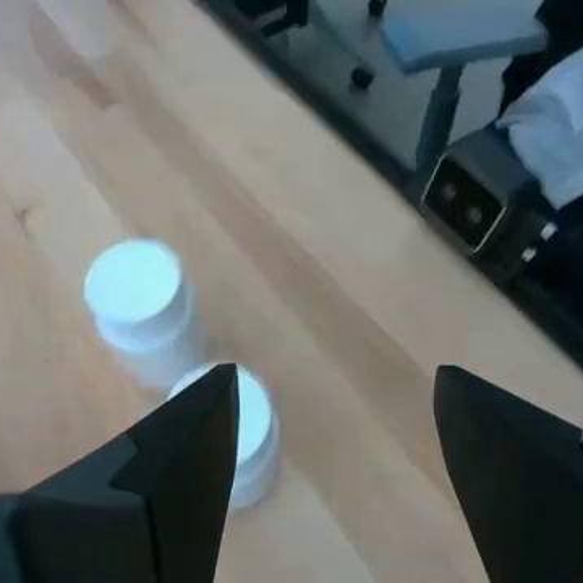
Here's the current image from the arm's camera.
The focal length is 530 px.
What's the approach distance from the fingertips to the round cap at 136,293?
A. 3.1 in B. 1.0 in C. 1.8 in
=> A.
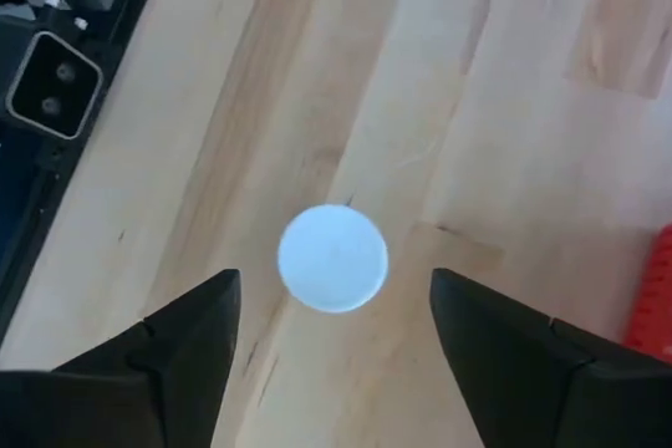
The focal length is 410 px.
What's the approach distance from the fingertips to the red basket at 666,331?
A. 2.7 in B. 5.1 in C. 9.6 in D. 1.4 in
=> D.
